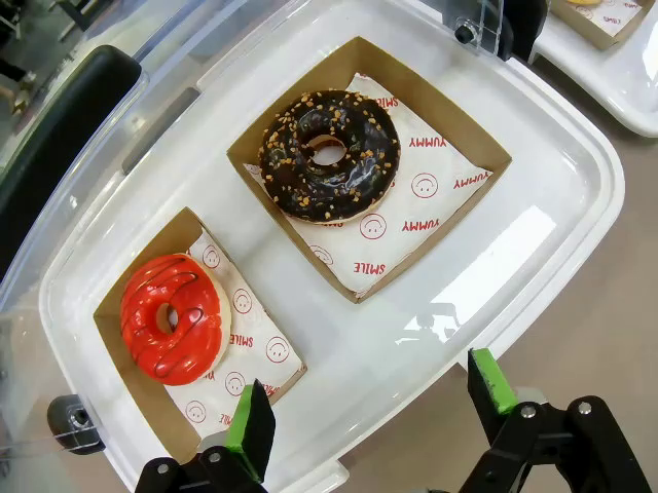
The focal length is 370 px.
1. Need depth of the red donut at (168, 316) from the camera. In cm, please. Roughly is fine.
About 25 cm
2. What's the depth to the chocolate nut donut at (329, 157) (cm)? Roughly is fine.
About 24 cm
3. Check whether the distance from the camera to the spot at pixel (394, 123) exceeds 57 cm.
No
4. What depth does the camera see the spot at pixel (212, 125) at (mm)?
About 286 mm
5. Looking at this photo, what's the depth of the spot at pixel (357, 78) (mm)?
About 253 mm
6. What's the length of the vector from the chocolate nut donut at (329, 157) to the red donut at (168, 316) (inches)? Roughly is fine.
About 6 in
